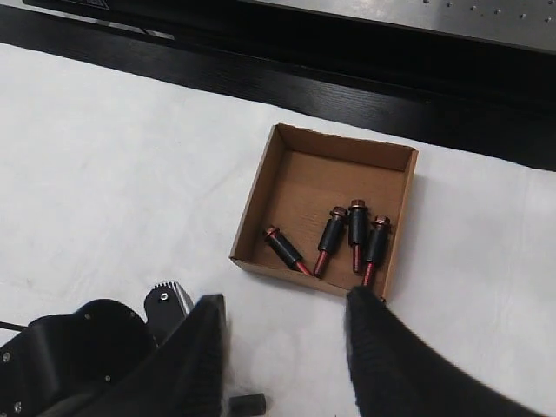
### depth from camera for the surface at 312,57
Use cm. Answer in JSON.
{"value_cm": 52.3}

### From the camera, how far is the surface at 250,187 in cm? Answer in JSON.
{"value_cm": 47.9}

### Estimate the distance between the camera and the surface at 337,169. Use cm. Answer in JSON.
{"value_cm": 46.6}

